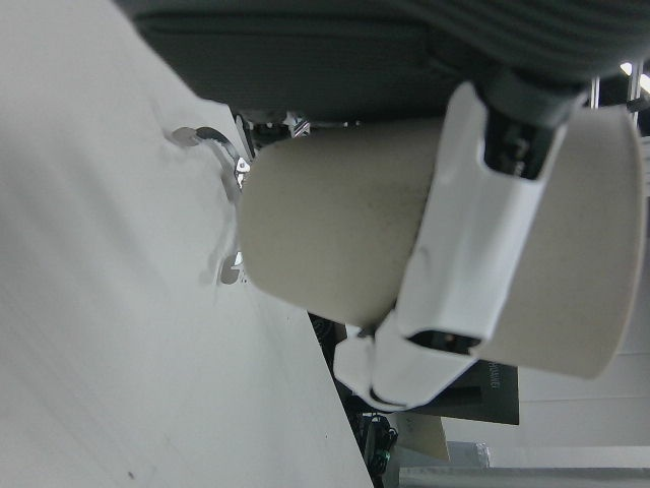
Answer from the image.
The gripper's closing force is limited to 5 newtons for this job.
Is the separation between point x=378, y=250 and the camera under 7.5 centimetres? Reply YES or NO.
=> NO
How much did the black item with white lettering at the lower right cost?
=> The photo can't show what it cost.
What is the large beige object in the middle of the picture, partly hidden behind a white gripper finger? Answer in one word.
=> Cup
From where this photo was taken, how far away is the beige cup at x=345, y=239? (Unit: centimetres) Digits only.
=> 10.7
Depth-wise, which is further back, point x=124, y=362 or point x=263, y=405?
=> point x=263, y=405
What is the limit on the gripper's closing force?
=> The closing force is limited to 5 newtons.
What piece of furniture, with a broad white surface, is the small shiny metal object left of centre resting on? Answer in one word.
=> Table
